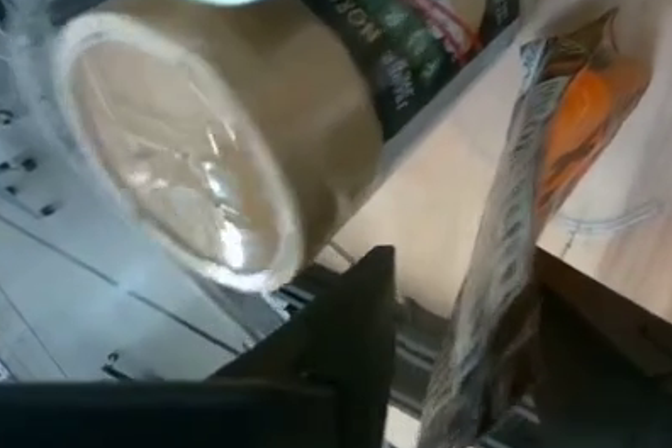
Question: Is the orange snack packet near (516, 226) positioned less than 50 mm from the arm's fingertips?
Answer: Yes

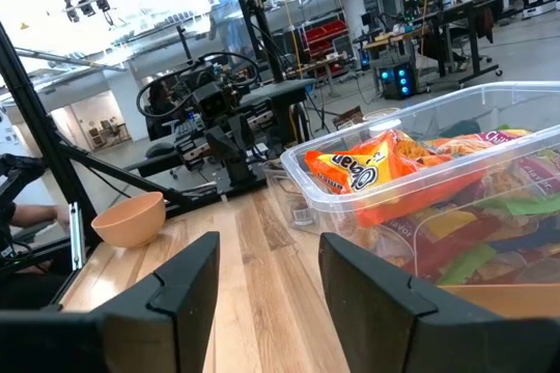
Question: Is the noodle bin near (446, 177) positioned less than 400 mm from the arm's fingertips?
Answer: Yes

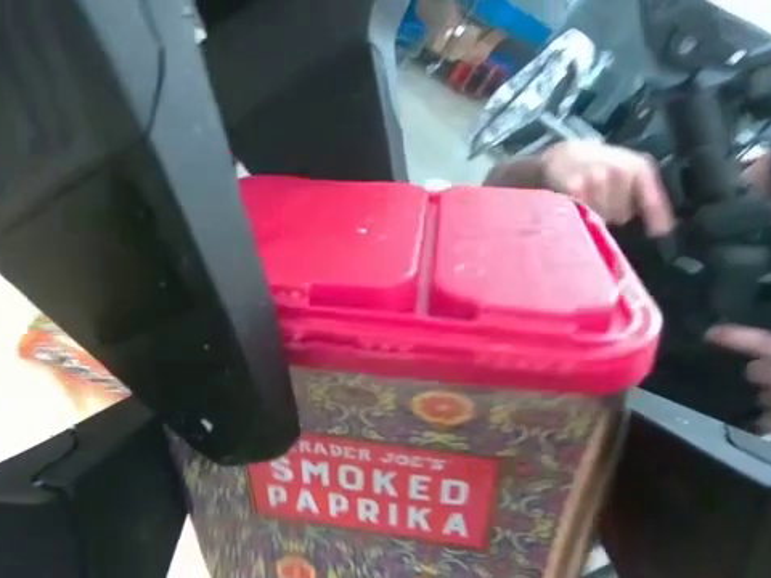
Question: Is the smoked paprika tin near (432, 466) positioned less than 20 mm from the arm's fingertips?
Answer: No

